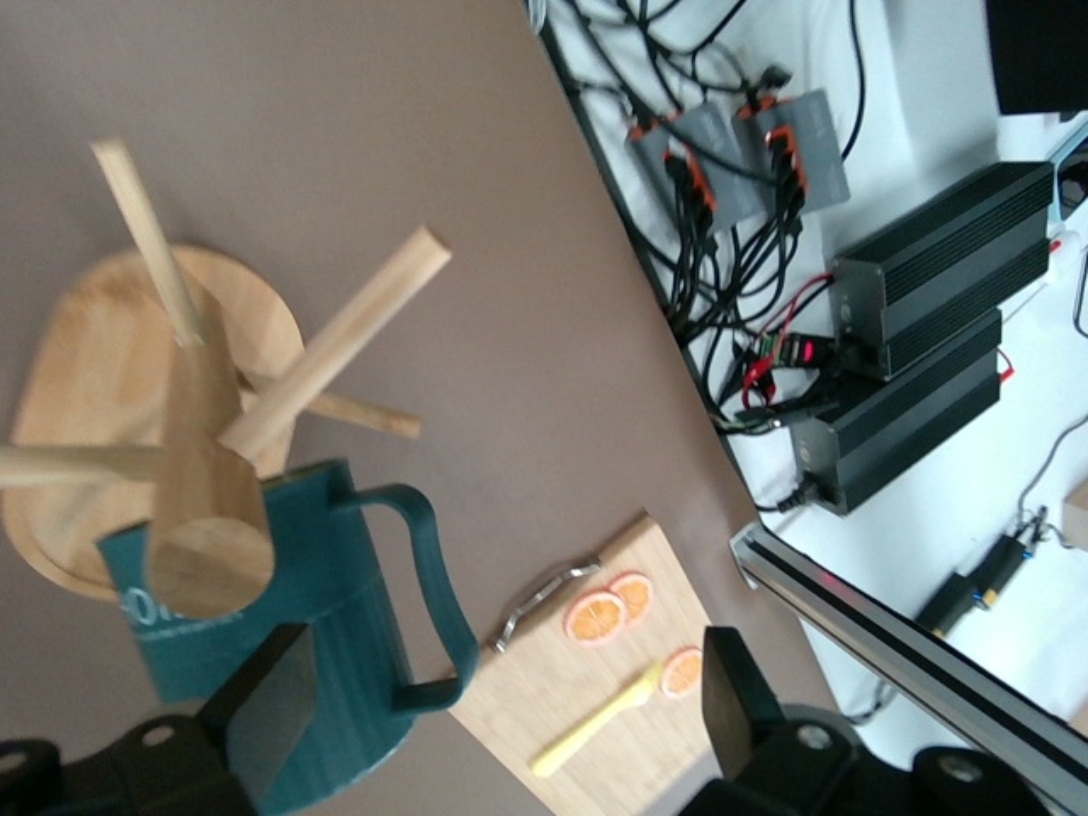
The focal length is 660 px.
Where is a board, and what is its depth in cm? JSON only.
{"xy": [531, 692], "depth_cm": 58.1}
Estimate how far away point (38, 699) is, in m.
0.406
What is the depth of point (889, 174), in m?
0.609
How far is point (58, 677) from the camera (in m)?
0.408
